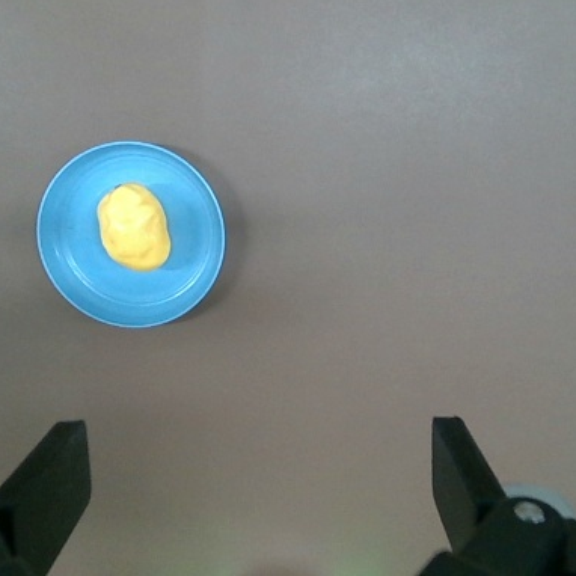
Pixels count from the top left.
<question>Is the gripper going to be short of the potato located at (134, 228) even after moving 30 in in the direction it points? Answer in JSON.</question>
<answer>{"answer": false}</answer>
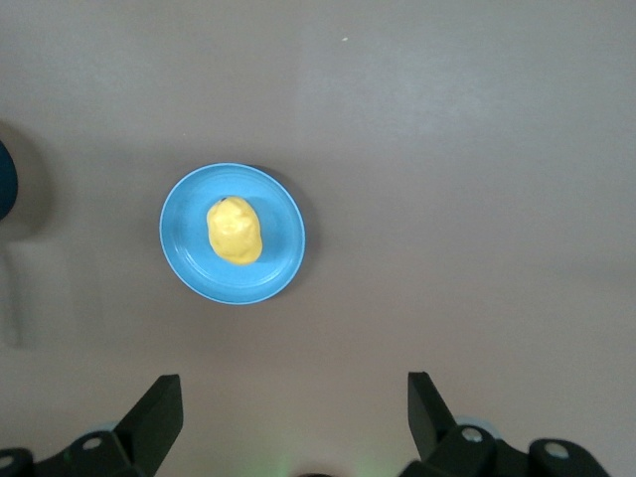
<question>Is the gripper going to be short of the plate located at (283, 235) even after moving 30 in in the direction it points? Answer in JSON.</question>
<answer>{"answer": false}</answer>
